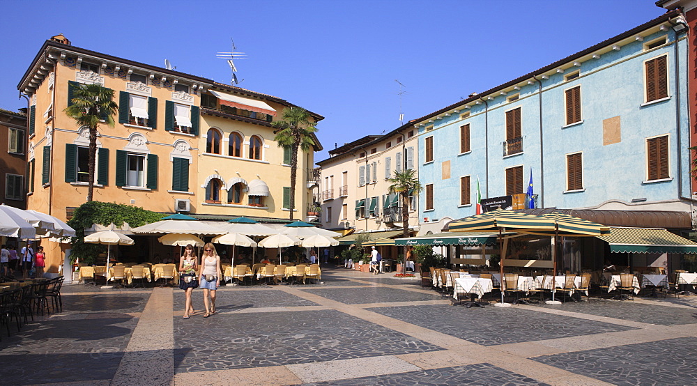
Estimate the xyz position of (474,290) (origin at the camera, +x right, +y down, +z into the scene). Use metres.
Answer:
(3.48, 2.71, 14.43)

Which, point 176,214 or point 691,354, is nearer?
point 691,354

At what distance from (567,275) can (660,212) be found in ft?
20.4

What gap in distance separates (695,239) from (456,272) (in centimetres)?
909

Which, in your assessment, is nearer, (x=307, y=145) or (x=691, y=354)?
(x=691, y=354)

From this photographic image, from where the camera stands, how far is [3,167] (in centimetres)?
3145

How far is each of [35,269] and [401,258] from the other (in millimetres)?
19898

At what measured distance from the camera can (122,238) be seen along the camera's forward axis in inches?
777

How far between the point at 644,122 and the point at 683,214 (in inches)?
155

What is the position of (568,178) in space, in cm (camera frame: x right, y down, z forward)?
(1001, -68, 2372)

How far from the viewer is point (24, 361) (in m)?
7.20

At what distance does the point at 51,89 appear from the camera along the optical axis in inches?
1008

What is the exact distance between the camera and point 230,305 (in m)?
14.2

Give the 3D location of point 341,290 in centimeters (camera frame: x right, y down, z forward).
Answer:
(-25, 365, 1958)

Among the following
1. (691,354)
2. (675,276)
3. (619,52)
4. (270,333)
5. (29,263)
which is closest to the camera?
(691,354)

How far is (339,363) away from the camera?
24.0ft

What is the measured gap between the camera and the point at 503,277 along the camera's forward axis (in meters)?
15.4

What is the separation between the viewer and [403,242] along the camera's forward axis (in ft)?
70.9

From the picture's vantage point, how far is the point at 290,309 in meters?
13.5

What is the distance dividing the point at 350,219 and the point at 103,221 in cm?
2489

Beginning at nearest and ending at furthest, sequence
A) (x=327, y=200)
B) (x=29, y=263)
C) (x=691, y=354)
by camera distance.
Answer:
(x=691, y=354), (x=29, y=263), (x=327, y=200)

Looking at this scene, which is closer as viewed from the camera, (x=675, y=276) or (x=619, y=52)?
(x=675, y=276)

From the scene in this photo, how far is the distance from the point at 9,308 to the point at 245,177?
2169 cm
